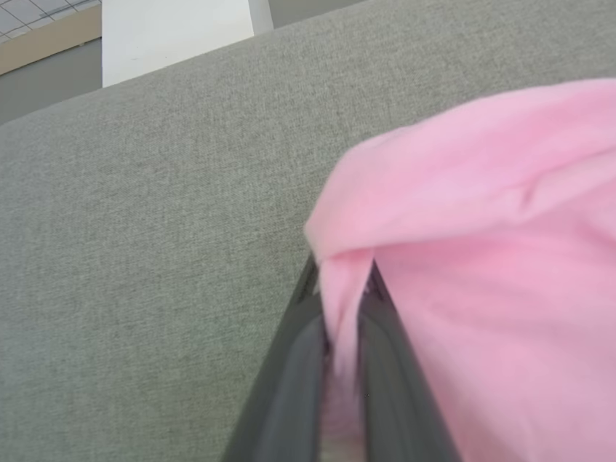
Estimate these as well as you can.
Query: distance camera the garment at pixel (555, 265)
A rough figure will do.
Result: around 5 in
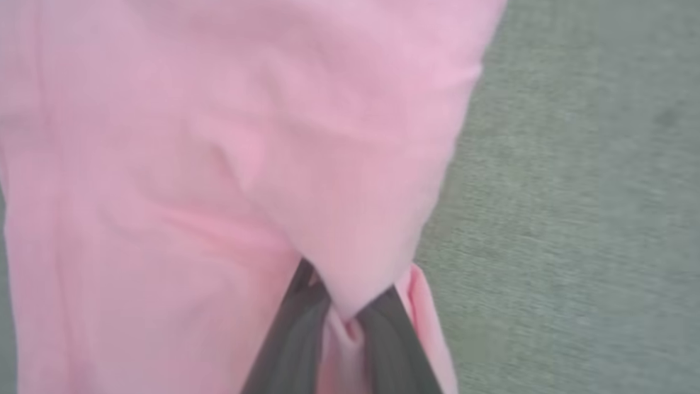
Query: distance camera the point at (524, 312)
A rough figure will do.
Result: around 6 in
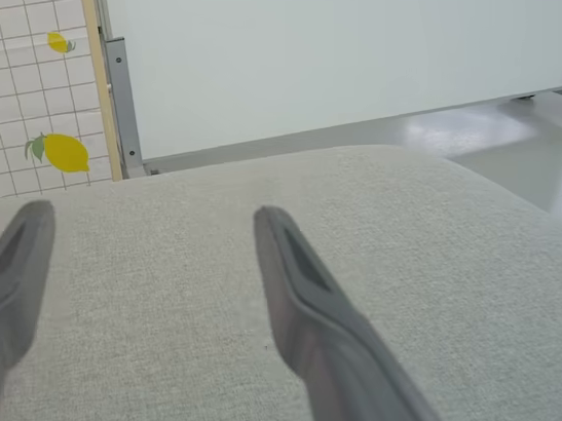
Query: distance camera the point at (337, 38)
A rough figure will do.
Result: around 46 in
